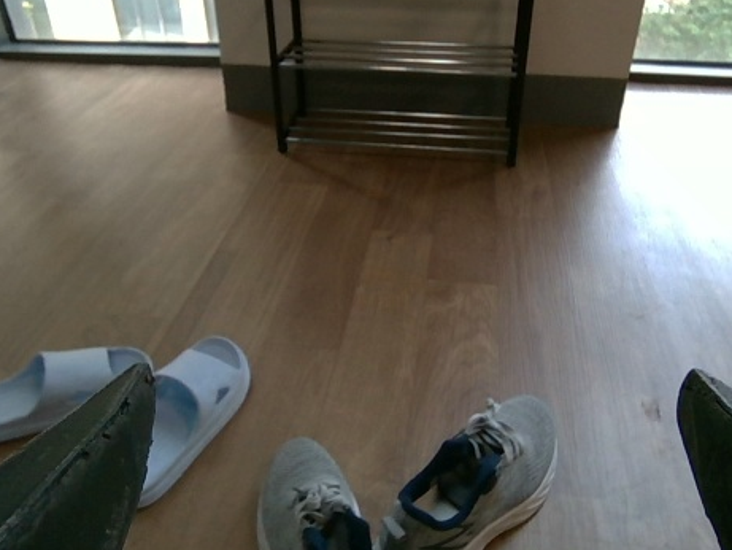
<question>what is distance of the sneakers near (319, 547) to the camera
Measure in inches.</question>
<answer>The camera is 20.2 in from the sneakers near (319, 547).</answer>
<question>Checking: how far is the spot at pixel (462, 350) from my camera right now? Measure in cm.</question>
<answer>That's 81.9 cm.</answer>
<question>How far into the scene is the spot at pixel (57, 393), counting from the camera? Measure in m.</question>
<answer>The spot at pixel (57, 393) sits about 0.680 m away.</answer>
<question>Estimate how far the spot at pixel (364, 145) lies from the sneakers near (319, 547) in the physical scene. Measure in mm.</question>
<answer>My estimate is 932 mm.</answer>
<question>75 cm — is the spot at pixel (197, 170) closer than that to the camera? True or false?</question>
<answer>false</answer>
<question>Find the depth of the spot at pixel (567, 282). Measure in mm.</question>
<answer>Roughly 933 mm from the viewpoint.</answer>
